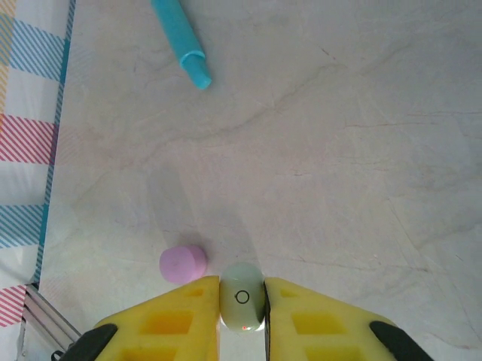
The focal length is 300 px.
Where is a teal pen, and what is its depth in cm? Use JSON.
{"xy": [179, 34], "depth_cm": 34.2}
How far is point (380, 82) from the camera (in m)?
0.242
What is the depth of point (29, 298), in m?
0.620
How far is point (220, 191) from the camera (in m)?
0.334
